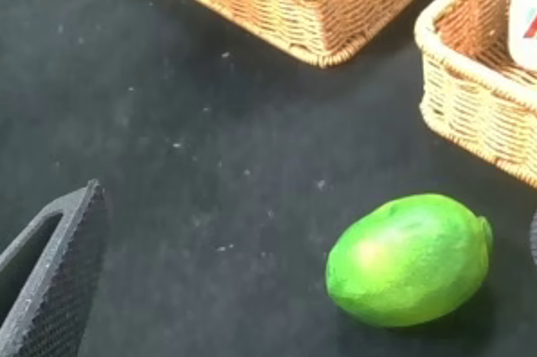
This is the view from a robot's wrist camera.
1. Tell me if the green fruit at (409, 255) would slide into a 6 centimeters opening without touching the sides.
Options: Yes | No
No
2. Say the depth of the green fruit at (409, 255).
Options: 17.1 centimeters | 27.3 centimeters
27.3 centimeters
